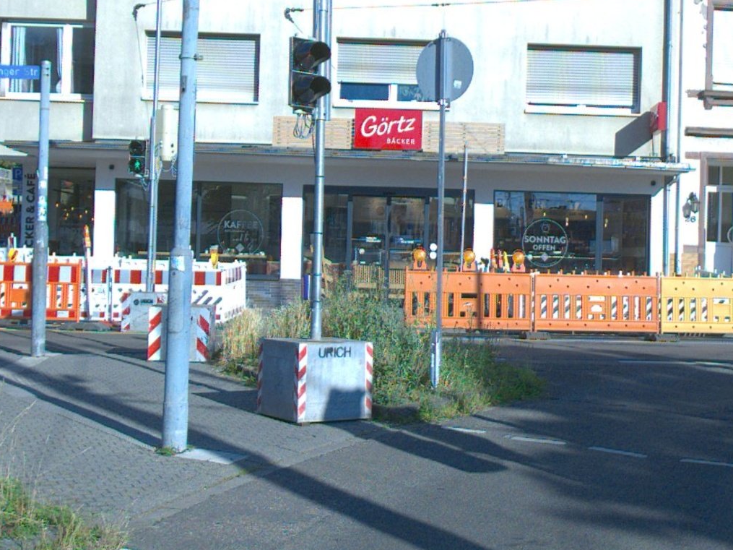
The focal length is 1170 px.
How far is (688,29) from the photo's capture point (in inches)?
998

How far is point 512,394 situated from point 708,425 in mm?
2067

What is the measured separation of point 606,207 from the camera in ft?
98.1

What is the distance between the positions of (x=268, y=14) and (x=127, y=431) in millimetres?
18075

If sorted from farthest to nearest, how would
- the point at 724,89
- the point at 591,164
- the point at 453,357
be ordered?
1. the point at 724,89
2. the point at 591,164
3. the point at 453,357

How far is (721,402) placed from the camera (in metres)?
11.4

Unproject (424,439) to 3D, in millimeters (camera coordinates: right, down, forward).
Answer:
(446, 1179, 8848)

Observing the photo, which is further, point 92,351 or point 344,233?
point 344,233

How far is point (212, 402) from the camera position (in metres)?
10.5

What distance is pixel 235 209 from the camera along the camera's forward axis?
99.7ft

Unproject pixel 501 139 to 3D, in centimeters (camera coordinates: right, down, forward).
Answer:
(282, -268, 2414)

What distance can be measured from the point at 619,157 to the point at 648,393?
1409 centimetres

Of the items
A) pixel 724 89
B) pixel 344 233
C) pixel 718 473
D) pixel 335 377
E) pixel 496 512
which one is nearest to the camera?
pixel 496 512

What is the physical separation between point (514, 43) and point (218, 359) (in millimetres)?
13841

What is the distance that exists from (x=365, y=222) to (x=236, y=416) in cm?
2075

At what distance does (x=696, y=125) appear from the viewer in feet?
83.4

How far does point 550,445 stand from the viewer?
8696 millimetres

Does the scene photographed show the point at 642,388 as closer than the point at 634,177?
Yes

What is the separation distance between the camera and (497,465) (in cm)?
797

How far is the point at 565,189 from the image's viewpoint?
83.7ft

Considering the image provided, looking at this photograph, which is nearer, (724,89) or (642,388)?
(642,388)

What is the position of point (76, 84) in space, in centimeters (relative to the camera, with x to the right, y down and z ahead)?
(-735, -462, 3009)

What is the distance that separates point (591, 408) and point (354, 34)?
1623cm
